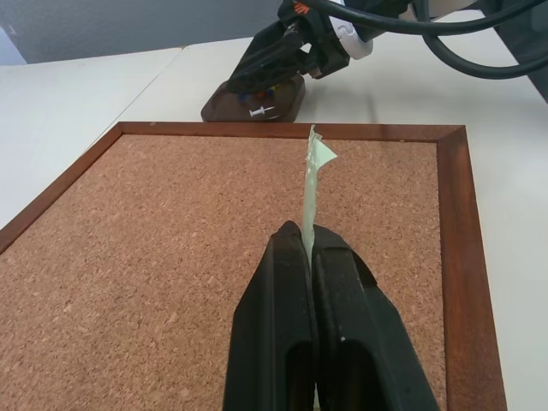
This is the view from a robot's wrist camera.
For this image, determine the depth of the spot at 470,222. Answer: It's 17.0 cm away.
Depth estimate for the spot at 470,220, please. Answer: Somewhere near 17.1 cm.
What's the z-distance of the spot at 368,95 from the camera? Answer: 29.9 cm from the camera.
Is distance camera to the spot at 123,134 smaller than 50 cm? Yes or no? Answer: yes
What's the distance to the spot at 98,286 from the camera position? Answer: Estimated at 17.9 cm.
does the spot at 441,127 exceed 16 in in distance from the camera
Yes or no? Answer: no
